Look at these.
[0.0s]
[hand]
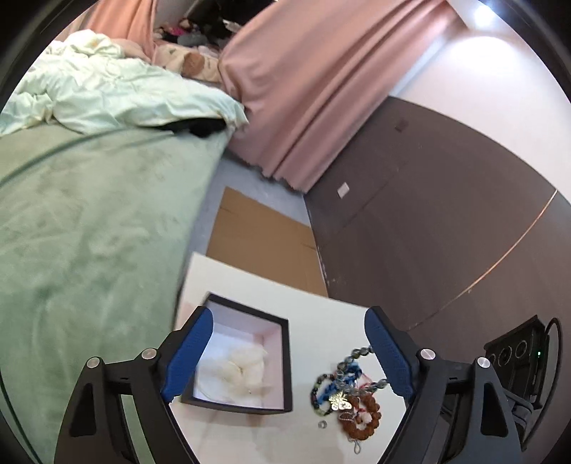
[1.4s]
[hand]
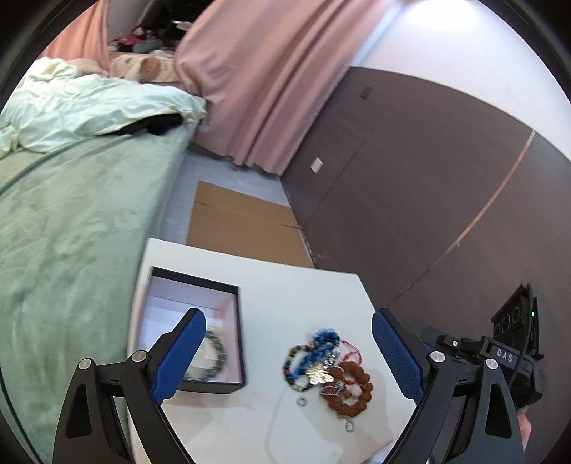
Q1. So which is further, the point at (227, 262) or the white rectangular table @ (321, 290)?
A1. white rectangular table @ (321, 290)

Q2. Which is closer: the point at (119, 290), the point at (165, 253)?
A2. point at (119, 290)

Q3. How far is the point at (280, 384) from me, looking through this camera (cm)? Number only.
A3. 23.9

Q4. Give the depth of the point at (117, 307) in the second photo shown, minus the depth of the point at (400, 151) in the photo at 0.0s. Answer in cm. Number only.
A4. -86.4

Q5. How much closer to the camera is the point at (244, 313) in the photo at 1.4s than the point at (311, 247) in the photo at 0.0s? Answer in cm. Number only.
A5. 113.1

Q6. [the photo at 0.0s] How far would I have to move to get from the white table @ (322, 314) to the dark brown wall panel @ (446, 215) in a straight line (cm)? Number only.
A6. 73.4

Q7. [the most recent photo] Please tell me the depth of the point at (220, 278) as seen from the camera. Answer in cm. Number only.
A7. 31.3

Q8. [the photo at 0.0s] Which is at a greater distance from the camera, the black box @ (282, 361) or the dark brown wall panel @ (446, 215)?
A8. dark brown wall panel

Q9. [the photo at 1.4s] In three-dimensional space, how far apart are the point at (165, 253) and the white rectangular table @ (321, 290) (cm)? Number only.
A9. 27.8

